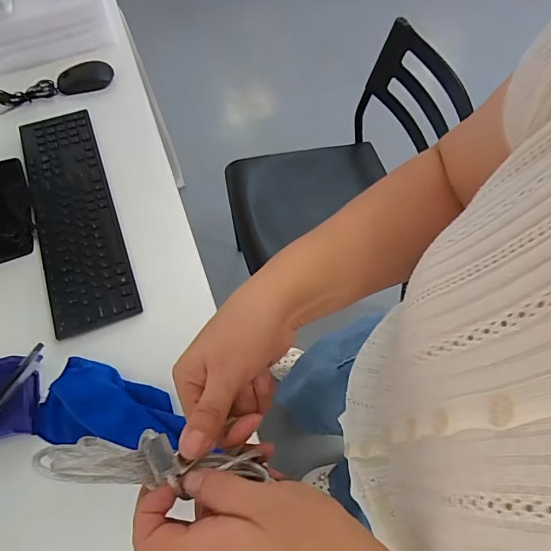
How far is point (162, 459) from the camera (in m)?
0.25
